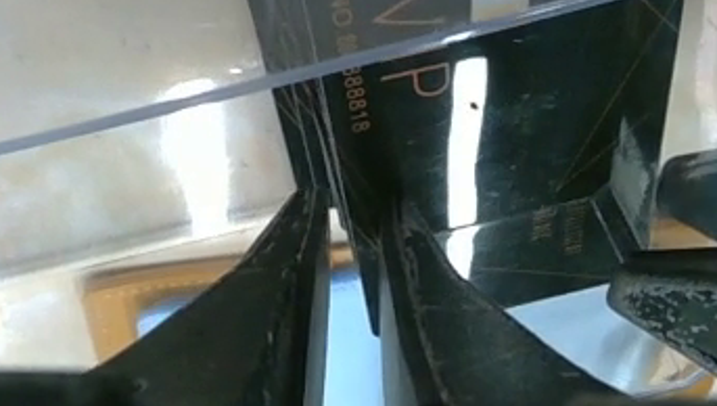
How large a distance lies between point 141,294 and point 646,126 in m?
0.122

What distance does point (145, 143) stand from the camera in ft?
0.596

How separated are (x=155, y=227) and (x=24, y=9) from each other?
0.205 feet

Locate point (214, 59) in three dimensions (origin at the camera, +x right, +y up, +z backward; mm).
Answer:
(-28, 27, -170)

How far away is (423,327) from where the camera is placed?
0.306 feet

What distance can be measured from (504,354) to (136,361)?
0.034 m

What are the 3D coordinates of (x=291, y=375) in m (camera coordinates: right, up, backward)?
(-0.007, -0.017, -0.091)

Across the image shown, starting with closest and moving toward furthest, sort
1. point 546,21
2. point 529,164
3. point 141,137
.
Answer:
point 546,21, point 529,164, point 141,137

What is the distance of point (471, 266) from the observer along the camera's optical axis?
0.547 feet

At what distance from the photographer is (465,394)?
75 millimetres

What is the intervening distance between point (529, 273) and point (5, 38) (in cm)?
10.5

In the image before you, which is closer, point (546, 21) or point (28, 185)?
point (546, 21)

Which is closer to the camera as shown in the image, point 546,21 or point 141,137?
point 546,21

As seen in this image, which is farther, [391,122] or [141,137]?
[141,137]

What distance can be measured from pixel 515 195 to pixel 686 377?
11.5 cm

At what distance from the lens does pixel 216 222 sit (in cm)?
20.4

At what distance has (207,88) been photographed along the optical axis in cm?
17.5

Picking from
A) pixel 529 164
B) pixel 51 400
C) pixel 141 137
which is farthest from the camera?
pixel 141 137

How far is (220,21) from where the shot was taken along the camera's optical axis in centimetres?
16.4

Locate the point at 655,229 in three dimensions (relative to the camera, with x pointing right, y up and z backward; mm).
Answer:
(55, -4, -169)

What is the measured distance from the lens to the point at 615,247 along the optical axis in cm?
17.5

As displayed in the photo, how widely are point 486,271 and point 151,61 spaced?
0.240ft

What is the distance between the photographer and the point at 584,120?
5.75 inches
